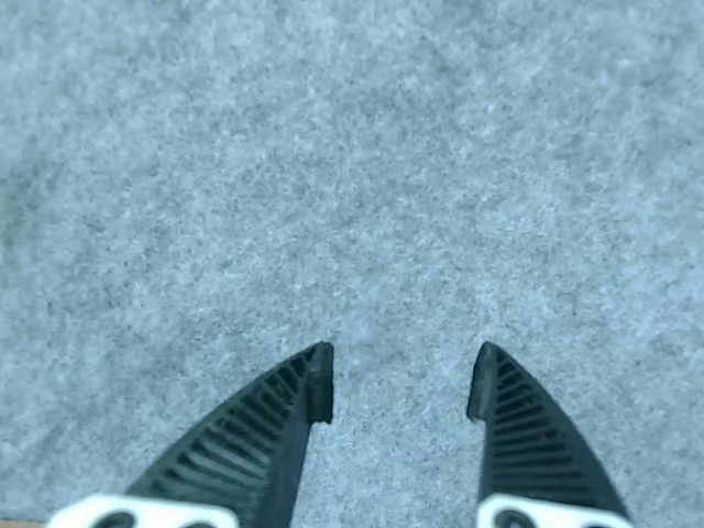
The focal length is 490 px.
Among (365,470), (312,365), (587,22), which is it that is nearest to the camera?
(312,365)

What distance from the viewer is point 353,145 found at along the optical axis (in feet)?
0.525

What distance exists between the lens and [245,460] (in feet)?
0.279

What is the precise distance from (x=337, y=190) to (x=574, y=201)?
7.6 cm

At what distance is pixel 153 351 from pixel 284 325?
1.84 inches

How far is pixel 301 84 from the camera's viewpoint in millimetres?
159

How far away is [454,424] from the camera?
169 millimetres

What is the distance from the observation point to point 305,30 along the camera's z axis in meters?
0.157

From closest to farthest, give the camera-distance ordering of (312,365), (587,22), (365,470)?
(312,365)
(587,22)
(365,470)

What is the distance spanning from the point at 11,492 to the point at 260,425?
152 mm

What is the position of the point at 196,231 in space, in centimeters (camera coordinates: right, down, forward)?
(-5.7, -1.1, 16.6)

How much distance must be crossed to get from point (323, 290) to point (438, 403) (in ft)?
0.178

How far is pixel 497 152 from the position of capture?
0.158 meters

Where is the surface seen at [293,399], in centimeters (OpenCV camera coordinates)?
(-1.5, 2.8, 10.2)

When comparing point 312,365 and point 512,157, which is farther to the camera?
point 512,157

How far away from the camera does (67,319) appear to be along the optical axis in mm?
172

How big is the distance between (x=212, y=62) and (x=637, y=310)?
159mm

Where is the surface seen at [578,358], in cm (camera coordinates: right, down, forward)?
(6.9, 3.1, 16.4)

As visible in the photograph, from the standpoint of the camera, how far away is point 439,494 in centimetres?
17.0

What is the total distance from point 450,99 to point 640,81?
0.058m

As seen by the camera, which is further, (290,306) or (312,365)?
(290,306)

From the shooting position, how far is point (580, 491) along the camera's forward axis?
0.265 feet
